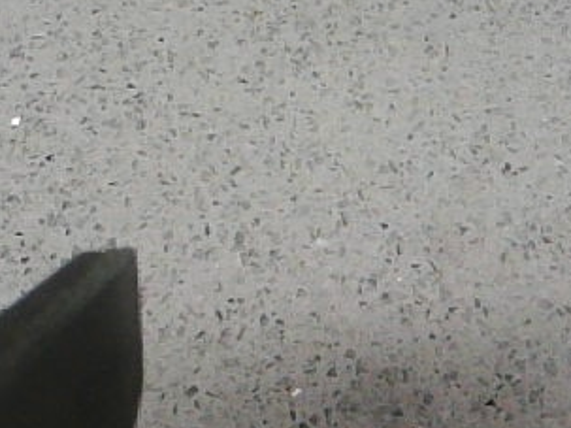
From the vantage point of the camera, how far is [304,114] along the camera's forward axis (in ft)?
0.888

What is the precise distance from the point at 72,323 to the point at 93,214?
17.2 cm

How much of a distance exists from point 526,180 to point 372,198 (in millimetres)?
44

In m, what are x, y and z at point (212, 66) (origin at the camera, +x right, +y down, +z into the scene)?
(-0.022, -0.044, 0.280)

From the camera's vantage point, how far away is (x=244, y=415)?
24.2 centimetres

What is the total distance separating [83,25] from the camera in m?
0.290

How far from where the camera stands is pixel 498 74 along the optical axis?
0.269 m

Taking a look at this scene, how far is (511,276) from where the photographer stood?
247mm

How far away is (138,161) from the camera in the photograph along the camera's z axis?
27.1 cm

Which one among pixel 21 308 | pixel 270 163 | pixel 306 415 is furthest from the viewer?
pixel 270 163

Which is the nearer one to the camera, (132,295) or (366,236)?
(132,295)

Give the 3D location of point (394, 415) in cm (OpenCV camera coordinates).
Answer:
(2.8, 5.0, 23.8)

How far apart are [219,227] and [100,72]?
6.4cm

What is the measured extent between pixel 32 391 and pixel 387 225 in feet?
0.570

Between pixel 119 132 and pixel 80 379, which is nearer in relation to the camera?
pixel 80 379

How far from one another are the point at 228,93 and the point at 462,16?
0.249ft

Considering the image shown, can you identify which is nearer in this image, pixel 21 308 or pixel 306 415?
pixel 21 308

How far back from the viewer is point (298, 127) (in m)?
0.269

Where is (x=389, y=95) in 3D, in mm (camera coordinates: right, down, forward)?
(30, -35, 270)

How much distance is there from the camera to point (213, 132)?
0.271 m

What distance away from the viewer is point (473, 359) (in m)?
0.241

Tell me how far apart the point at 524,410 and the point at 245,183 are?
96 millimetres

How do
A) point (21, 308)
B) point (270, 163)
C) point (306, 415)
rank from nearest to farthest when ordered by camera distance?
point (21, 308) → point (306, 415) → point (270, 163)
